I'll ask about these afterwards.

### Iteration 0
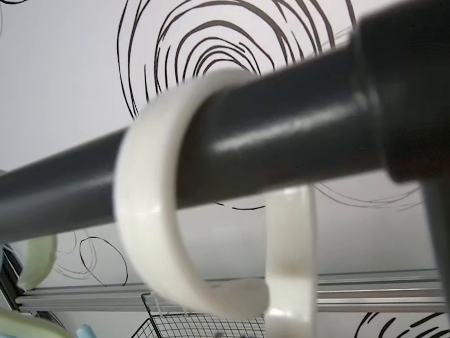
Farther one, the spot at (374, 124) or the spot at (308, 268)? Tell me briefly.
The spot at (308, 268) is further.

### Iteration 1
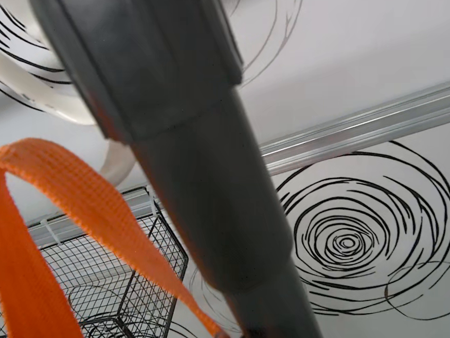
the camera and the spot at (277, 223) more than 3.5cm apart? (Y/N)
Y
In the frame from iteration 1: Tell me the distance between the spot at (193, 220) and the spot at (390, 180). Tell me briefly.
Just about 42.4cm.
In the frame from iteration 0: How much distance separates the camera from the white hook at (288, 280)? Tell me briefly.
It's about 9.0cm away.

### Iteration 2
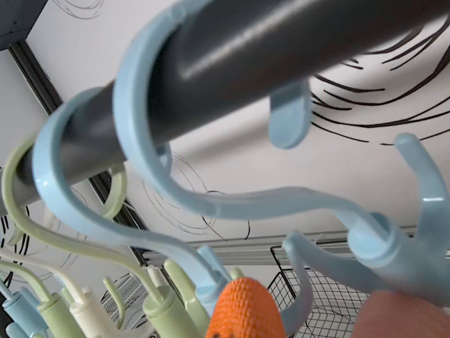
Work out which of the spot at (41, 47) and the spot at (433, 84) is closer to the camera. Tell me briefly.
The spot at (433, 84), I think.
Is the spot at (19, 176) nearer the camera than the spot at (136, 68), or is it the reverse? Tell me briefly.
The spot at (136, 68) is closer.
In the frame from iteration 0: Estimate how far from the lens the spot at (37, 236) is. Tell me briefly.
That's 9.7cm.
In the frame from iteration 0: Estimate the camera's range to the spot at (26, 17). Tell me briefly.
50.9cm from the camera.

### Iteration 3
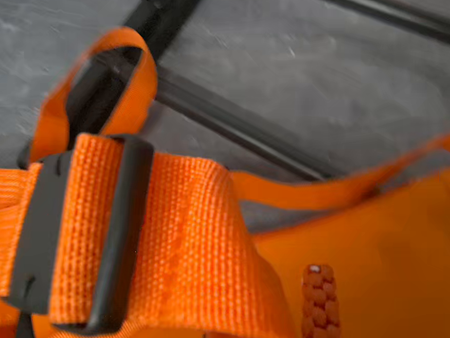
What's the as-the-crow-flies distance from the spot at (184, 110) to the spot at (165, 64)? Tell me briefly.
Estimated: 7.5cm.
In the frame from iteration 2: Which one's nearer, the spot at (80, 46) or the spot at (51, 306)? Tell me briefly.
The closer one is the spot at (51, 306).
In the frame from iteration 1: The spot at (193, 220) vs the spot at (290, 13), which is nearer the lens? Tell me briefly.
The spot at (193, 220) is nearer.

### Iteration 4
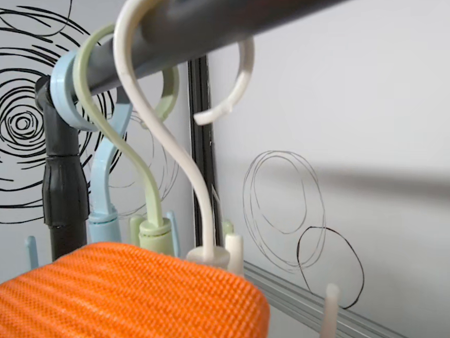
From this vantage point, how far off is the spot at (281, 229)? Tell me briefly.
Approximately 57.6cm.
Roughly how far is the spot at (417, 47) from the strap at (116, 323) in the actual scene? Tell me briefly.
About 38.9cm apart.
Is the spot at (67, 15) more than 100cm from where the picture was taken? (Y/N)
N
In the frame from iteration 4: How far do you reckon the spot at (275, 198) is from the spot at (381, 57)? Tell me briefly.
I get 26.8cm.
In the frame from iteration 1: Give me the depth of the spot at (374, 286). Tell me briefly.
I'd say 53.2cm.
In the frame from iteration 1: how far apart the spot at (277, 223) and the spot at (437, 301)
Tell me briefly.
56.6cm or so.
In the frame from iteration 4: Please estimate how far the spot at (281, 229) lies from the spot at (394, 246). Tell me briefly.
20.1cm or so.
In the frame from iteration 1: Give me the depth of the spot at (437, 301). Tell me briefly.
It's 52.0cm away.
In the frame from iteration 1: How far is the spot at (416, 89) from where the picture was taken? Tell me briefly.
Roughly 37.0cm.
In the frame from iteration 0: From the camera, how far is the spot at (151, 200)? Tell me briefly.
Its depth is about 6.4cm.
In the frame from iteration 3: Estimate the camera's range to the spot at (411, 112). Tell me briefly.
About 28.9cm from the camera.
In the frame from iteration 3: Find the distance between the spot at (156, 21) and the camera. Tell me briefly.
The depth is 33.5cm.
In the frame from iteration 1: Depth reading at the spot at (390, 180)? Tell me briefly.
It's 43.7cm away.
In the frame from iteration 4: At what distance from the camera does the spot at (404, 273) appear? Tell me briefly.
Around 39.9cm.
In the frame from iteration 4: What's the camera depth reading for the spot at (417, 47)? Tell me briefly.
Its depth is about 35.5cm.
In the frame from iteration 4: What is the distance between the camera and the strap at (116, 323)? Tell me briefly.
Somewhere near 8.0cm.
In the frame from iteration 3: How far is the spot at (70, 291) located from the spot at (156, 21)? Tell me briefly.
Roughly 30.7cm.
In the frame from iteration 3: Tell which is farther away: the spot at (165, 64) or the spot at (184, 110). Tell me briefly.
The spot at (165, 64), it's more distant.
